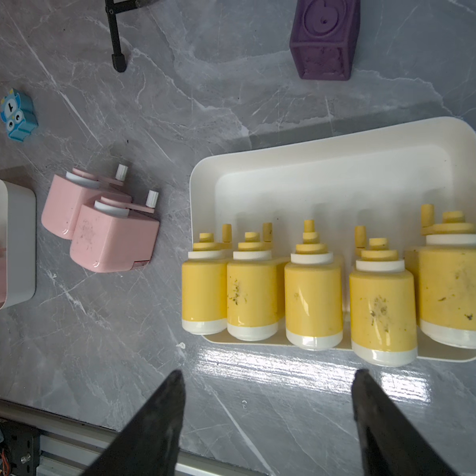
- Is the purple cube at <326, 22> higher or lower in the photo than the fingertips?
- Higher
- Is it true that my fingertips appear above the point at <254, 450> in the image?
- Yes
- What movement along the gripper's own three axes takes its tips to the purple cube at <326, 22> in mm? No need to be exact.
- Right by 50 mm / up by 139 mm / forward by 233 mm
